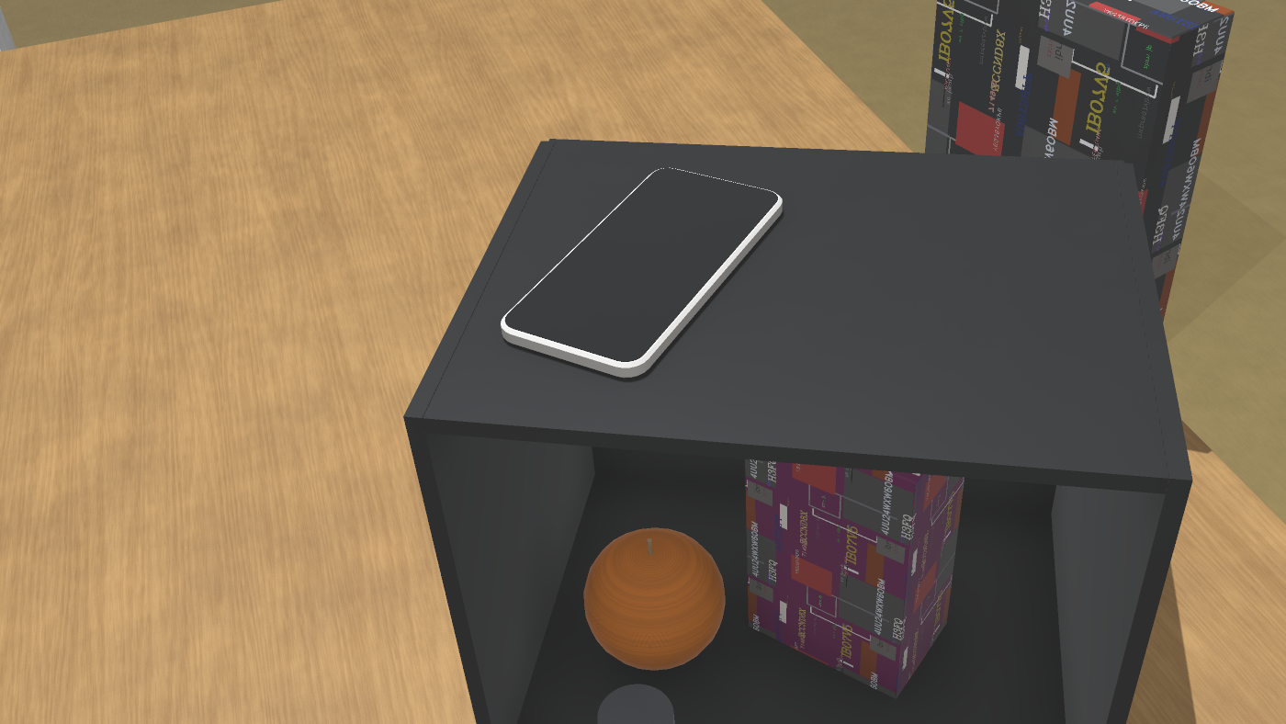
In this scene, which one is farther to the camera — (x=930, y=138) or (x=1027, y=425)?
(x=930, y=138)

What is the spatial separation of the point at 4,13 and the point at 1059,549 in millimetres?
4106

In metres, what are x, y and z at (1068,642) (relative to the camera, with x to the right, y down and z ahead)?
(0.225, 0.149, 0.691)

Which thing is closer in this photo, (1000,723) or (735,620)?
(1000,723)

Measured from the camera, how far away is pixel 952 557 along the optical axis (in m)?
0.699

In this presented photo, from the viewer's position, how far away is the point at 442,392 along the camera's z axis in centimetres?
54.1

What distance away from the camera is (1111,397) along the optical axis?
0.512 m

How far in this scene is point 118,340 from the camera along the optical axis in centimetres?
101.7

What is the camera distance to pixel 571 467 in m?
0.788

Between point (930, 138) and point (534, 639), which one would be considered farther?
point (930, 138)

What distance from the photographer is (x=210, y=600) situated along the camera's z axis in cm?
79.9

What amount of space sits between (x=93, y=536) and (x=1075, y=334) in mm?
630

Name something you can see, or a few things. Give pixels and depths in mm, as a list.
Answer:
- phone [642, 272]: 585 mm

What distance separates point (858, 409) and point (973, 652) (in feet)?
0.878

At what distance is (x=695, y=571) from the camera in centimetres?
69.5

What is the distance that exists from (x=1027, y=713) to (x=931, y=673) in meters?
0.053

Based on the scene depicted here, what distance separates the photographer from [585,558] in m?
0.795

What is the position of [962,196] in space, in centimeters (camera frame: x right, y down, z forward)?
(15.5, -8.0, 63.3)
